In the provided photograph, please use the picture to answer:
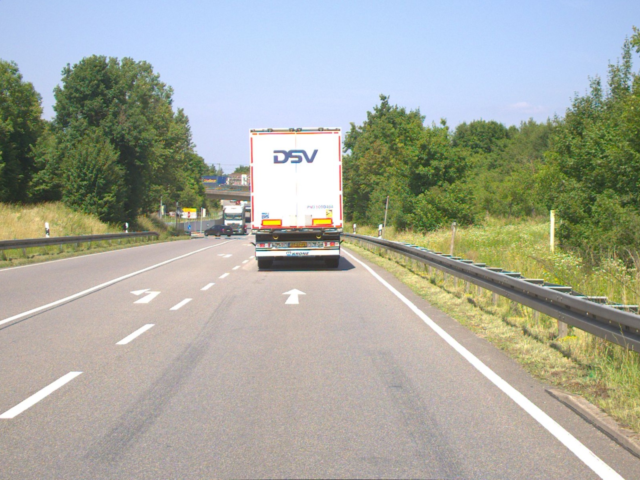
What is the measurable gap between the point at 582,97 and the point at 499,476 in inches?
1267

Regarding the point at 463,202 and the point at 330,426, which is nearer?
the point at 330,426

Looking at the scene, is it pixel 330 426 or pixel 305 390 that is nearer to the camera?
pixel 330 426

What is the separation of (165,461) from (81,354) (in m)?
6.59

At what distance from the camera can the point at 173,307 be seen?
2255 cm

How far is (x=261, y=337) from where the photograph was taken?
17058 millimetres

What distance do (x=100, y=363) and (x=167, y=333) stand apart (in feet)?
11.7

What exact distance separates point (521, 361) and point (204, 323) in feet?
19.6

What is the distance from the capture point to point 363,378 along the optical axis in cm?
1272

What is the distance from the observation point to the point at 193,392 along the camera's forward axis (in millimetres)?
11874

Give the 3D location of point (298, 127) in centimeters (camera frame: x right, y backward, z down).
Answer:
(-59, -3728, -303)

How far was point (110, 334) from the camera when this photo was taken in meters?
17.2

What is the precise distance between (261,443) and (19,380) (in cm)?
402

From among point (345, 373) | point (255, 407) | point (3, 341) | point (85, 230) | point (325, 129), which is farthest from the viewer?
point (85, 230)

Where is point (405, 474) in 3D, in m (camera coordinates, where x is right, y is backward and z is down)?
(0.51, -8.10, 1.38)

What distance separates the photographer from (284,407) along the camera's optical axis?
1090 centimetres

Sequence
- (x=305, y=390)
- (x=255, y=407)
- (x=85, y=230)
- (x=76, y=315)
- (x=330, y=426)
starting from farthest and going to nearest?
(x=85, y=230)
(x=76, y=315)
(x=305, y=390)
(x=255, y=407)
(x=330, y=426)

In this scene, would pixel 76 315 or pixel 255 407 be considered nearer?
pixel 255 407

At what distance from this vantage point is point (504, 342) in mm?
16569

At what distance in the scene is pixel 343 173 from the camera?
3731 cm

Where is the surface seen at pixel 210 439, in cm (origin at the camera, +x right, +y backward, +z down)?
(-75, -933, 134)

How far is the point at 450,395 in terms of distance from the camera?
1175 centimetres

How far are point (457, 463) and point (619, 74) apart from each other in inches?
1251
